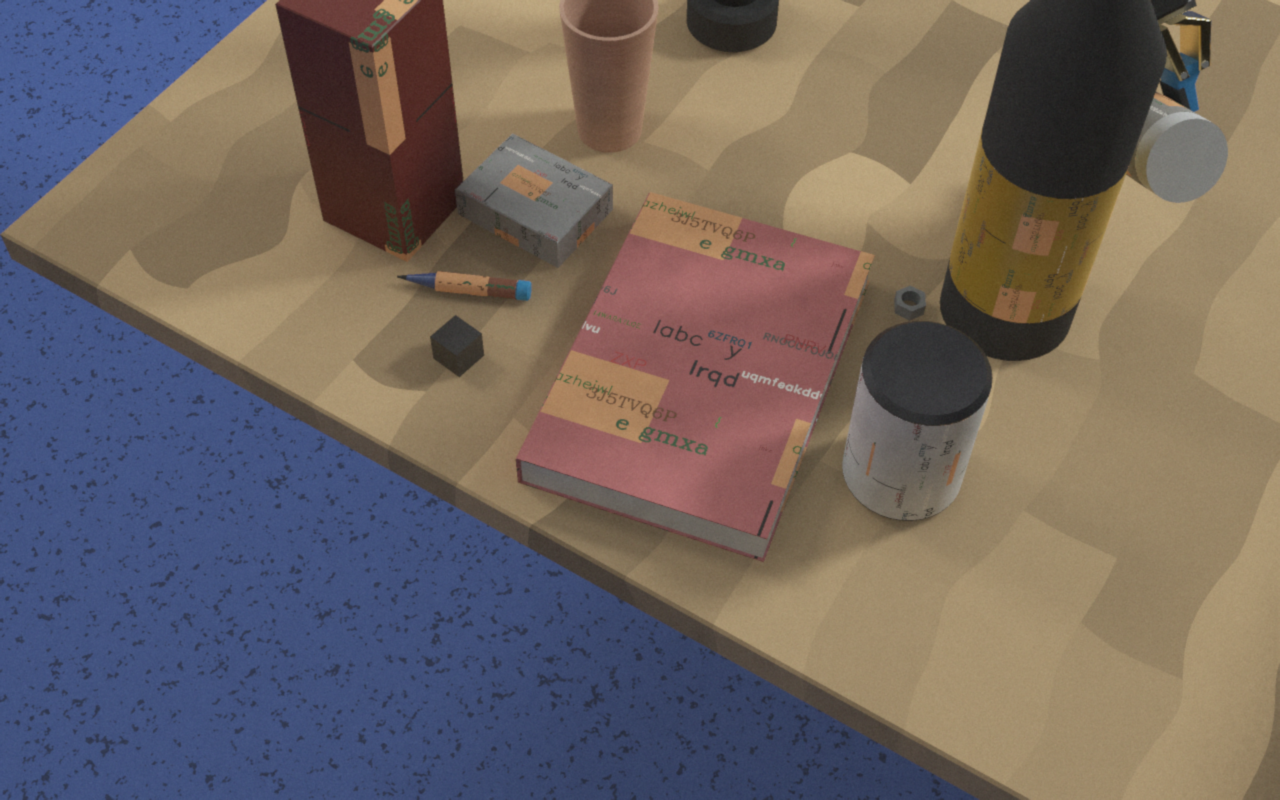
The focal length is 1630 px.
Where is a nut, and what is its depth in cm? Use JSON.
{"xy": [910, 296], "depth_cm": 108.8}
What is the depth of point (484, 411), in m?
1.03
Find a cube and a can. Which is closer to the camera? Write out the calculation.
Cube: pixel (457, 345), depth ≈ 103.6 cm
Can: pixel (915, 419), depth ≈ 90.4 cm
Comparison: 90.4 < 103.6
Answer: can
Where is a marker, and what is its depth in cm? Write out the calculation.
Location: (473, 284)
Edge pixels: (397, 276), (530, 291)
Apparent span = √((530 - 397)² + (291 - 276)²) = 134 px
Physical span ≈ 9.1 cm
Depth = focal length × physical span / apparent span = 1630 × 9.1 / 134 = 110.7 cm
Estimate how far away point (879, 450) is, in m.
0.94
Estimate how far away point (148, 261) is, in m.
1.10
